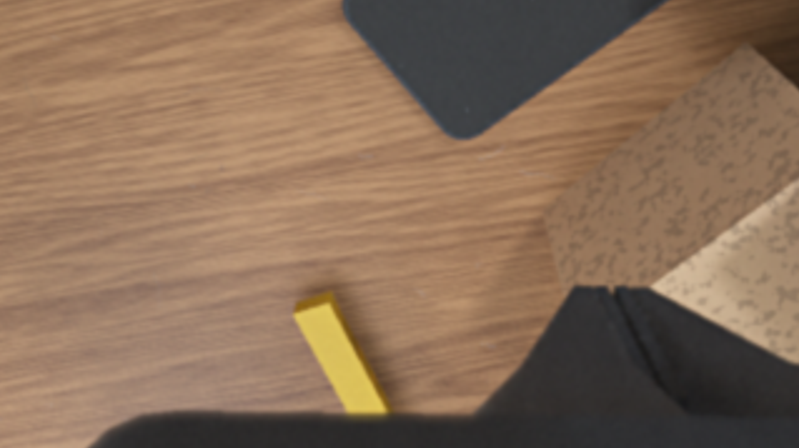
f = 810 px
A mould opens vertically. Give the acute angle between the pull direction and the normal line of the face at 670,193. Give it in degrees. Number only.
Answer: 90
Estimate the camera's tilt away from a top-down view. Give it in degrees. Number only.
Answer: 31
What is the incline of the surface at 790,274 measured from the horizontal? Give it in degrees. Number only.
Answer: 0
